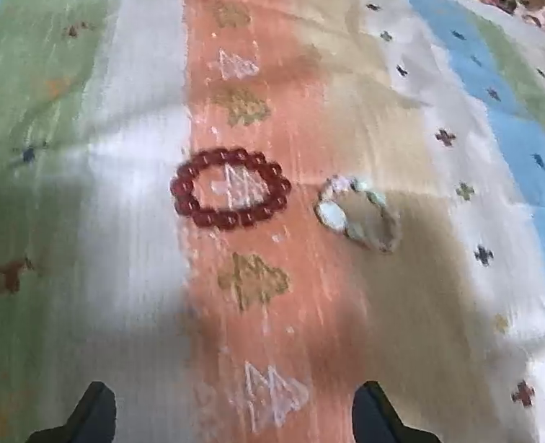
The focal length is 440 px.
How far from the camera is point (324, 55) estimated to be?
41.3cm

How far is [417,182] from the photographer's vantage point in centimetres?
34.9

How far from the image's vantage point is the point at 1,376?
0.606 feet

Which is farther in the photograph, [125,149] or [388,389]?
[125,149]

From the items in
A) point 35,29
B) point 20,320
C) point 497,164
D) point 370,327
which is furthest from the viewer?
point 497,164

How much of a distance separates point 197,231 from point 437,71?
0.352 m

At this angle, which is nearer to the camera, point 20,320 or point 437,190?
point 20,320

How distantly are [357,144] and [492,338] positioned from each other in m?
0.181

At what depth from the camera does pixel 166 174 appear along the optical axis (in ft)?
0.922

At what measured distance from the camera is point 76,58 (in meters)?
0.320

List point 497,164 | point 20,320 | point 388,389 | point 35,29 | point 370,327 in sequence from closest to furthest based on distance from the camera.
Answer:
point 20,320 < point 388,389 < point 370,327 < point 35,29 < point 497,164

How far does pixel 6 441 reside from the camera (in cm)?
16.7

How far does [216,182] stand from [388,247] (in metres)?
0.127

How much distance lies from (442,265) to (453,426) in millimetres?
118

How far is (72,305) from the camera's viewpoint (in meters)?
0.220

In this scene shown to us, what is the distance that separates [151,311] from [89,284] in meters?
0.038

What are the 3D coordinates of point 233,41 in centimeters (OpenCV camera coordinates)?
(-3.3, -16.5, 38.1)

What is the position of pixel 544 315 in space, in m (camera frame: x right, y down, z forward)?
(0.231, 0.070, 0.316)

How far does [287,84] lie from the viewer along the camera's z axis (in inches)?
14.24

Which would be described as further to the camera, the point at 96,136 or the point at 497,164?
the point at 497,164

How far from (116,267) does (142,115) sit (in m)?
0.116

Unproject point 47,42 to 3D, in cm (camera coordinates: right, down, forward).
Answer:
(-18.7, -16.0, 32.4)

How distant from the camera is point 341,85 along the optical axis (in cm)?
38.2
